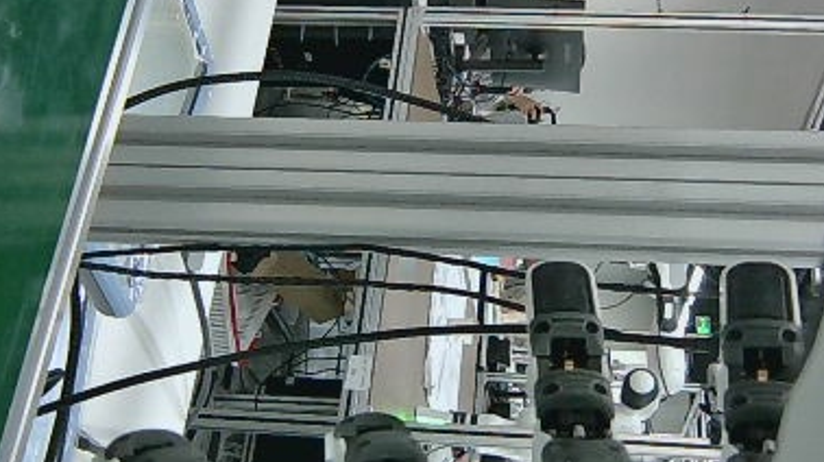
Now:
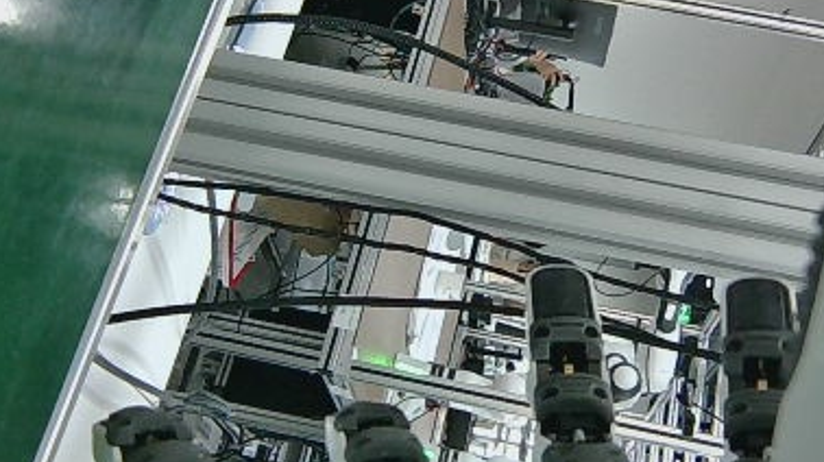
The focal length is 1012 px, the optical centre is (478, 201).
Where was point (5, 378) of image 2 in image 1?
out of view
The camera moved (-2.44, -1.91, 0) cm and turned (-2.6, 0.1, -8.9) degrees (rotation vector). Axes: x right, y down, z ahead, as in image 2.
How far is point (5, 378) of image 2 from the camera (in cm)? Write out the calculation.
Same point in image 1: out of view, so can't triangulate
Estimated depth ≈ 25.7 cm
